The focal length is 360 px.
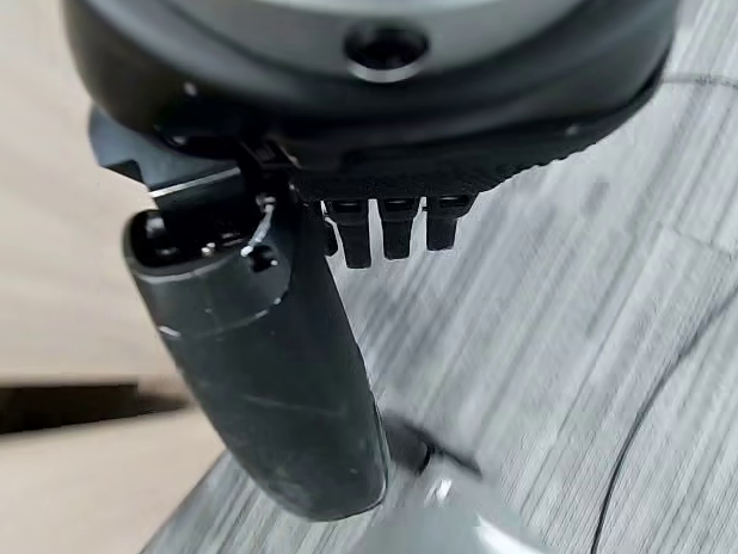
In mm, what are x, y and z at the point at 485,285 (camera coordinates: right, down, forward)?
(178, 14, 558)

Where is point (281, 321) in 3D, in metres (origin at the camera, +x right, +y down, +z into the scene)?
(-0.015, 0.008, 0.063)

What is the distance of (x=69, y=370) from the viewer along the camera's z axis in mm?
336

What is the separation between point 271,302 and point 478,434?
1.729 feet

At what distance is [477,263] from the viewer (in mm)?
569

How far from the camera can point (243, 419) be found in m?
0.071

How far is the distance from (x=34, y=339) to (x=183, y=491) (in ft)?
1.265

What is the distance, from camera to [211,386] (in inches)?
2.59

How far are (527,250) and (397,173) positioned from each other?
1.801ft

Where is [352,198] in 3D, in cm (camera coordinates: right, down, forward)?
(-0.3, -1.6, 7.6)

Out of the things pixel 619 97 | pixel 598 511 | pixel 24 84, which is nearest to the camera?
pixel 619 97

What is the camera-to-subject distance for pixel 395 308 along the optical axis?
576mm

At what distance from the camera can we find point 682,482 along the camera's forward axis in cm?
45.4

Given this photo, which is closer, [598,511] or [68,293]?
[68,293]

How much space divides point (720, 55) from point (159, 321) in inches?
33.46

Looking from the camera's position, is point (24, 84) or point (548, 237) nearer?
point (24, 84)

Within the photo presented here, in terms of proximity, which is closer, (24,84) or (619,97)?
(619,97)

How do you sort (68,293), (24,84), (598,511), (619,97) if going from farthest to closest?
(598,511) > (68,293) > (24,84) > (619,97)

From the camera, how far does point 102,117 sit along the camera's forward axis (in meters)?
0.054

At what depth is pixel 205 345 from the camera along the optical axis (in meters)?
0.061

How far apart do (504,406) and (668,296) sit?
272 millimetres

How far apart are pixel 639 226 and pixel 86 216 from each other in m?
0.668

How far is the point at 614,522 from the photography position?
45.7cm
